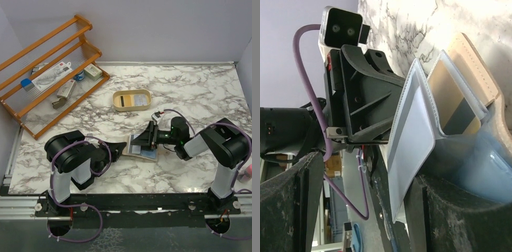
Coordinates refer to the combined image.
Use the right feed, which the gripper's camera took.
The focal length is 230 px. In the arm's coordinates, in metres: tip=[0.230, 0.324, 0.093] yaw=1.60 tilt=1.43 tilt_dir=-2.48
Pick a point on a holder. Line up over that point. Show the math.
Holder: pixel (480, 78)
Where the gripper would land: (389, 155)
Error right in the image ~ 0.054 m
Error up in the image ~ 0.039 m
Image right, in the arm's axes = (cos(yaw), sin(yaw)) = (cos(1.60), sin(1.60)) = (-0.029, 1.000)
Image up, in the arm's axes = (-sin(yaw), cos(yaw)) = (-1.000, -0.029)
Move = error right * image right + error up * image up = 0.054 * (-0.029, 1.000) + 0.039 * (-1.000, -0.029) = (-0.041, 0.053) m
Target = tip + move = (0.230, 0.324) + (-0.041, 0.053) = (0.189, 0.377) m
Distance to move = sqrt((-0.041)**2 + 0.053**2) = 0.067 m
Lined up before the move (within 0.02 m)? 0.067 >= 0.02, so no
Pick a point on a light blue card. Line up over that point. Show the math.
Light blue card: pixel (488, 171)
Where the gripper would land: (389, 155)
Error right in the image ~ 0.064 m
Error up in the image ~ -0.003 m
Image right, in the arm's axes = (cos(yaw), sin(yaw)) = (cos(1.60), sin(1.60)) = (-0.029, 1.000)
Image up, in the arm's axes = (-sin(yaw), cos(yaw)) = (-1.000, -0.029)
Move = error right * image right + error up * image up = 0.064 * (-0.029, 1.000) + (-0.003) * (-1.000, -0.029) = (0.001, 0.064) m
Target = tip + move = (0.230, 0.324) + (0.001, 0.064) = (0.231, 0.388) m
Distance to move = sqrt(0.001**2 + 0.064**2) = 0.064 m
Lined up before the move (within 0.02 m)? 0.064 >= 0.02, so no
